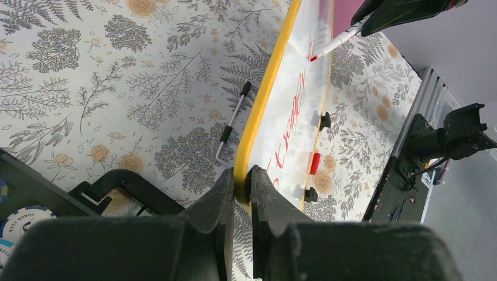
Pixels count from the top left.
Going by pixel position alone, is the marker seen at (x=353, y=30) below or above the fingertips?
The marker seen at (x=353, y=30) appears above the fingertips in the frame.
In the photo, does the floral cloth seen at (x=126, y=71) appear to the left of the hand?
yes
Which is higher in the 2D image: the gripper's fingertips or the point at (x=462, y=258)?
The gripper's fingertips are higher in the 2D image.
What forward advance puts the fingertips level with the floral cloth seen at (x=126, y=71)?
Around 21.8 cm forward.
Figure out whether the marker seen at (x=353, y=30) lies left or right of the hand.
That's right.
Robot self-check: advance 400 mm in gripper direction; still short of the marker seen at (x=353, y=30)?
no
